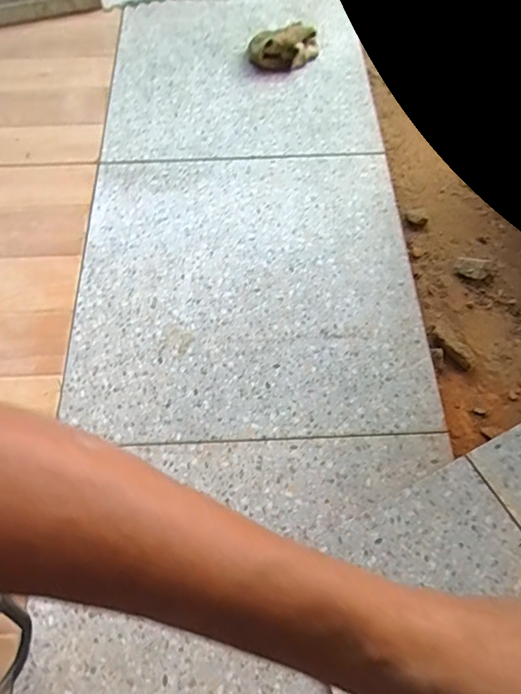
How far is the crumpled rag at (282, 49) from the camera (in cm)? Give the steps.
Endpoints: (248, 58), (317, 39)
Real size ≈ 14.1 cm
Size in pixels = √((317 − 248)² + (58 − 39)²) = 72 px
Focal length ≈ 470 px
Depth = focal length × real size ÷ size in pixels = 470 × 14.1 ÷ 72 = 92.0 cm
